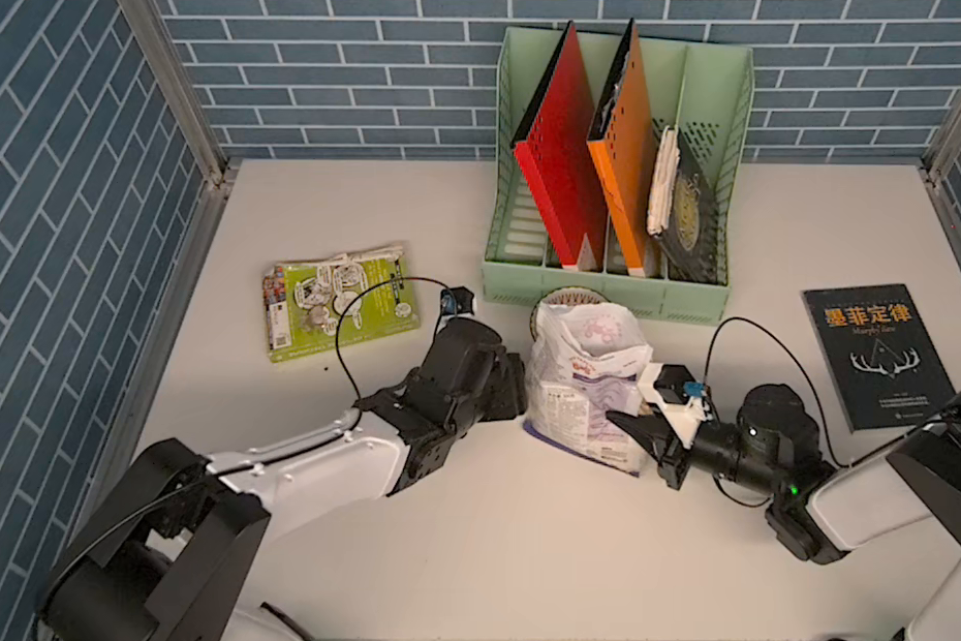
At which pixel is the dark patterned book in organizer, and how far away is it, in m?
(692, 249), 0.995 m
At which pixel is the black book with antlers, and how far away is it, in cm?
(887, 373), 98.5 cm
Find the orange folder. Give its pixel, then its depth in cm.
(625, 168), 92.5 cm
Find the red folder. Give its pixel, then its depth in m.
(559, 163), 0.864 m
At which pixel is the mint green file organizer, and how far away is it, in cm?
(706, 87), 105.0 cm
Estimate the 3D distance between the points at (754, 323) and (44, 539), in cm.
82.9
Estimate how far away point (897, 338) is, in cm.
101.7
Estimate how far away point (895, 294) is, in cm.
106.7
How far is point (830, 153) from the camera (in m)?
1.271
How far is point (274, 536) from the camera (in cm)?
50.9
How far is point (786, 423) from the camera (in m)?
0.708
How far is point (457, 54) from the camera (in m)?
1.102
